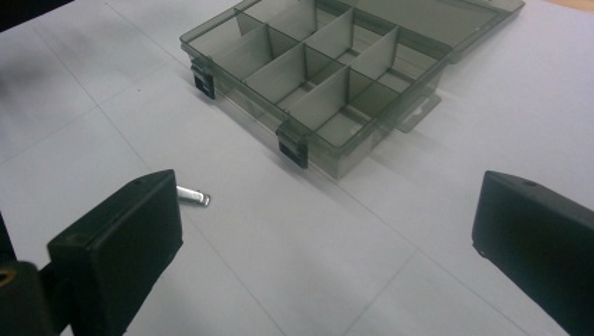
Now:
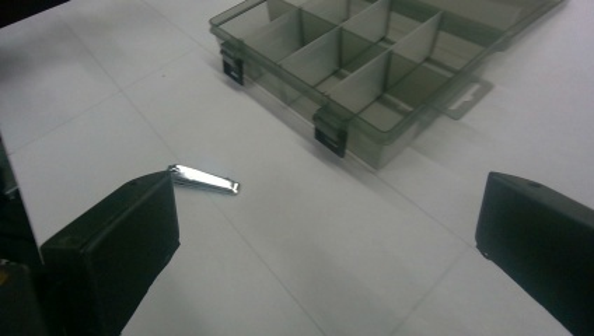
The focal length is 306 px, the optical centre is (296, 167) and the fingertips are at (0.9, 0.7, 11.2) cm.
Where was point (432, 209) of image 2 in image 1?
[386, 215]
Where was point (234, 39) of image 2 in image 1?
[203, 57]
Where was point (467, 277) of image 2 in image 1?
[414, 279]
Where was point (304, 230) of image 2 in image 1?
[269, 238]
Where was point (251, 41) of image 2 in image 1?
[219, 58]
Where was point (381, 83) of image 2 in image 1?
[344, 95]
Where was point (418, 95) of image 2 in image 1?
[374, 108]
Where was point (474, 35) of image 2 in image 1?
[428, 49]
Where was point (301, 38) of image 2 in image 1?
[270, 51]
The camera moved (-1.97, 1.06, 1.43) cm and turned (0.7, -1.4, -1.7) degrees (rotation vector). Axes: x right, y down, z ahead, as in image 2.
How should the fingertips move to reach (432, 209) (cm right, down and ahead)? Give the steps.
In image 1: (386, 215)
Lens distortion: small
Without the rotation = (386, 215) rotated by (-0.7, 1.4, 1.7) degrees = (393, 222)
Shift in x = 393 - 432 = -39 px
Pixels from centre = 393 - 296 = 97 px
Depth = (focal length * move right - pixels from centre * move ahead) / shift = (306 * (-1.97) - 97 * 1.43) / (-39) = (-602.82 - 138.71) / (-39) = -741.53 / (-39) = 19.0 cm
Right of the camera = (x - centre x) * depth / focal length = (432 - 296) * 19.0 / 306 = 8.4 cm
Down from the camera = (y - centre y) * depth / focal length = (209 - 167) * 19.0 / 306 = 2.6 cm
From the fingertips = (right, down, depth) - fingertips = (8.4, 2.6, 19.0) - (0.9, 0.7, 11.2) = (7.5, 1.9, 7.8) cm
Would the fingertips close on that exact spot? no
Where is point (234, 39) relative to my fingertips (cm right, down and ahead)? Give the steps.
In image 1: (203, 57)
Lens distortion: small
Without the rotation = (203, 57) rotated by (-0.7, 1.4, 1.7) degrees = (215, 59)
Shift in y = 59 - 39 = 20 px
Pixels from centre = 59 - 167 = -108 px
Depth = (focal length * move down - pixels from centre * move ahead) / shift = (306 * 1.06 - (-108) * 1.43) / 20 = (324.36 - (-154.44)) / 20 = 478.8 / 20 = 23.9 cm
Right of the camera = (x - centre x) * depth / focal length = (234 - 296) * 23.9 / 306 = -4.8 cm
Down from the camera = (y - centre y) * depth / focal length = (39 - 167) * 23.9 / 306 = -10.0 cm
From the fingertips = (right, down, depth) - fingertips = (-4.8, -10.0, 23.9) - (0.9, 0.7, 11.2) = (-5.7, -10.7, 12.7) cm
Would the fingertips close on that exact spot? no
